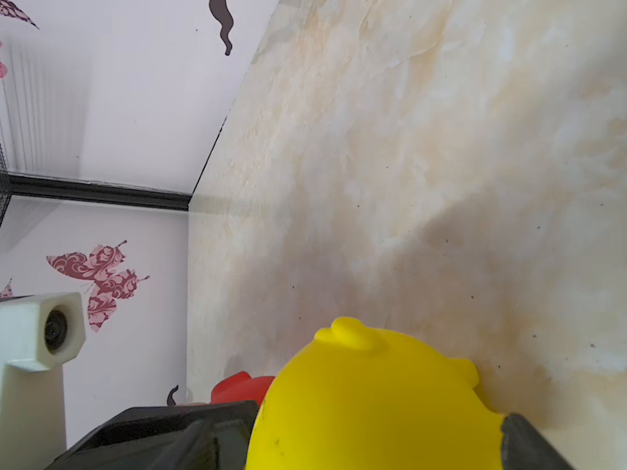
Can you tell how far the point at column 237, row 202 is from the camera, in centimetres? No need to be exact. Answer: 60
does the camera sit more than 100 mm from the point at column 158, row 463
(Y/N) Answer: N
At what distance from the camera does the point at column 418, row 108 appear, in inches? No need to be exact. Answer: 10
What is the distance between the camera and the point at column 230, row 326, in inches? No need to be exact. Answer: 23
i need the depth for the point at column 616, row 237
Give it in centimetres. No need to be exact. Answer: 14
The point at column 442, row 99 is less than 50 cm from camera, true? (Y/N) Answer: Y
